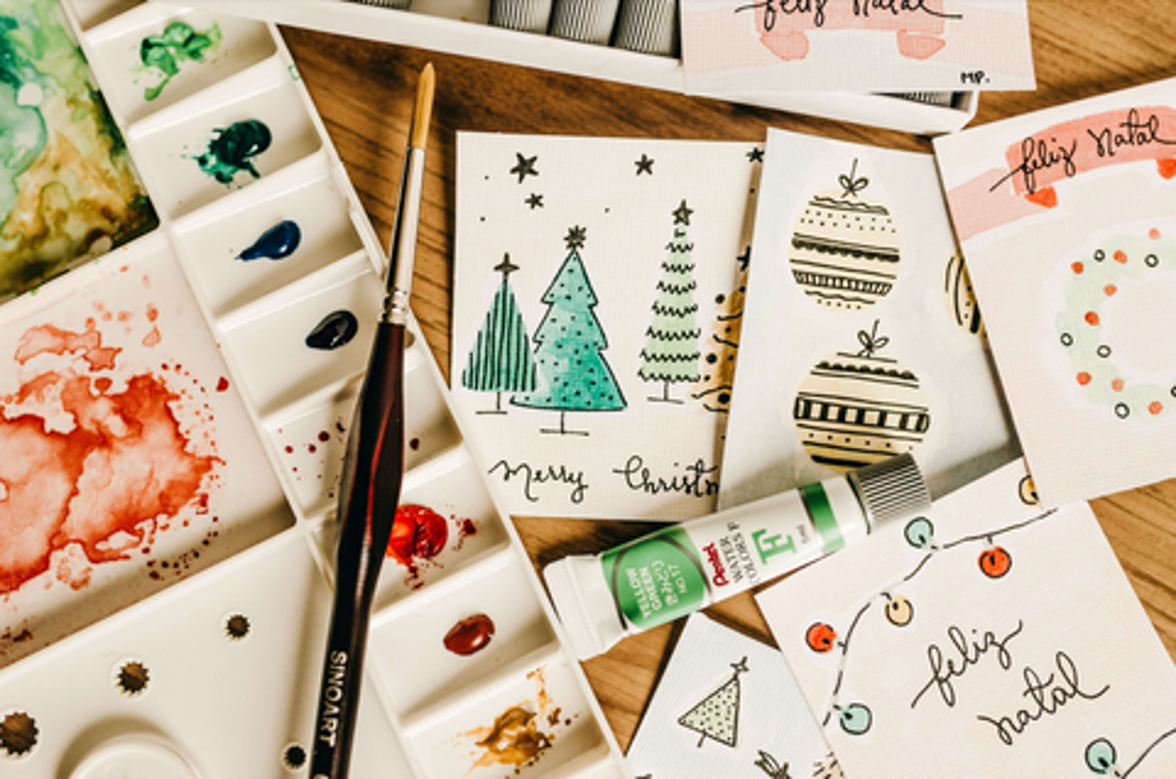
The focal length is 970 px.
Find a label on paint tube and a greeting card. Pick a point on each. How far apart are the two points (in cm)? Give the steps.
Label on paint tube: at (723, 554), depth ≈ 17.1 cm
Greeting card: at (599, 317), depth ≈ 18.0 cm
Gap in the image plane ≈ 4.8 cm
Depth gap = 18.0 - 17.1 = 0.9 cm
Straight-line distance = sqrt(gap in the image plane^2 + depth gap^2) = sqrt(4.8^2 + 0.9^2) = 4.9 cm
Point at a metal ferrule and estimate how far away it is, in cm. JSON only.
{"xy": [405, 238], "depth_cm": 16.5}
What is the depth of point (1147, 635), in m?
0.18
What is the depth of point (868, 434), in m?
0.18
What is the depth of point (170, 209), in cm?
17.2
